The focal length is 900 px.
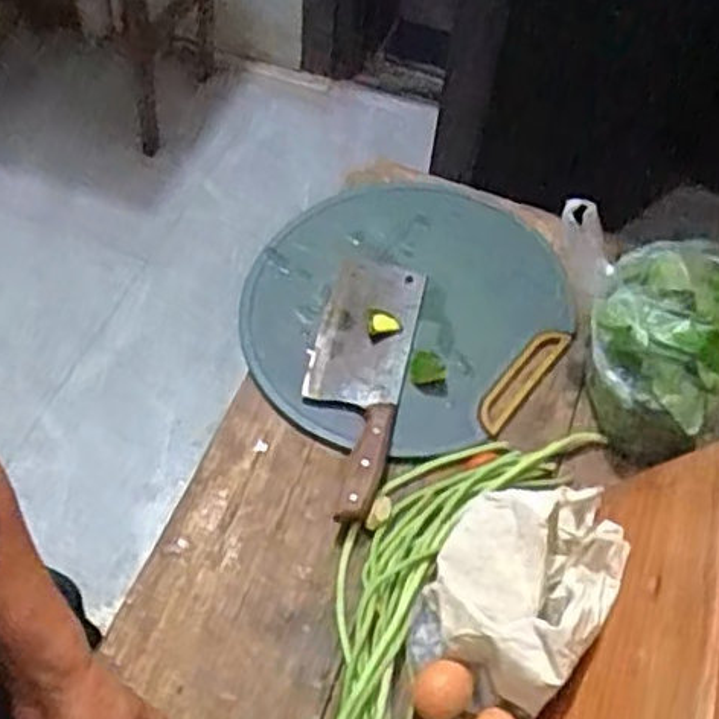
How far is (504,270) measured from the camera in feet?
3.238

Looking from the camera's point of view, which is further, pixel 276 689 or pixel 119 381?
pixel 119 381

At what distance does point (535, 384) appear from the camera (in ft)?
2.952

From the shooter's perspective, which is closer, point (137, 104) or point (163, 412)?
point (163, 412)

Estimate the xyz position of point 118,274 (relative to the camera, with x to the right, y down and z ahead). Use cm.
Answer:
(-45.2, -15.9, 168.8)

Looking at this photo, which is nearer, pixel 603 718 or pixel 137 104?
pixel 603 718

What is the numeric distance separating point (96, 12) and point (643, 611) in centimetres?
169.0

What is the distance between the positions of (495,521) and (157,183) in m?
1.316

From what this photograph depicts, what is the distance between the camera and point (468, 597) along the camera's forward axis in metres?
0.726

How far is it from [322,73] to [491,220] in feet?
3.719

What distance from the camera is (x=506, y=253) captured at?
0.993 metres

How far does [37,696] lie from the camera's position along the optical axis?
521 mm

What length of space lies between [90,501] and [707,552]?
1.029 metres

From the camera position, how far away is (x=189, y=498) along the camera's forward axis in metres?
0.818

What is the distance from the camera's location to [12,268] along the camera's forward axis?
65.74 inches

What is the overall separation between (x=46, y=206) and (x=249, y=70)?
0.576 m

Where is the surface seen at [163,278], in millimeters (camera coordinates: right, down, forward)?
(-365, -153, 1682)

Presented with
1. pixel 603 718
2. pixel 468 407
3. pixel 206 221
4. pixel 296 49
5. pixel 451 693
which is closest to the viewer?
pixel 603 718

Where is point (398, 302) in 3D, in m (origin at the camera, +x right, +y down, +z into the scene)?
(0.041, -0.060, 0.940)

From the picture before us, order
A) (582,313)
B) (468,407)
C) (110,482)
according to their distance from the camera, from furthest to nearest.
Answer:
(110,482)
(582,313)
(468,407)

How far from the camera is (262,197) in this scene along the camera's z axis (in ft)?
5.887

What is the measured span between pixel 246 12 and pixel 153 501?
1.123 meters

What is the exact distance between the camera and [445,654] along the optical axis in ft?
2.373
